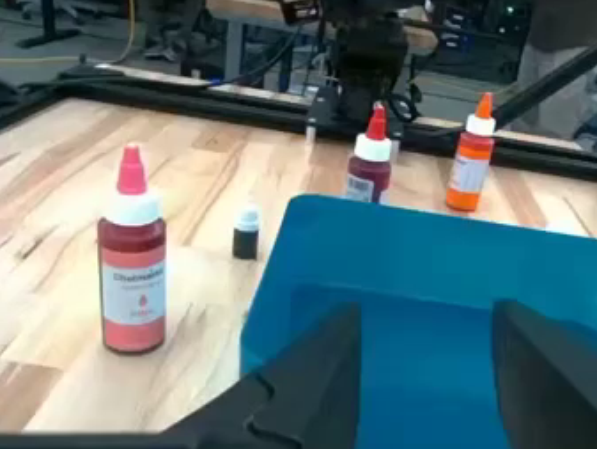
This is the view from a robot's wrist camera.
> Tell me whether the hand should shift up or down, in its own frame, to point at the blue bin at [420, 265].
Down.
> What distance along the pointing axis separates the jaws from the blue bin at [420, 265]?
0.29 metres.
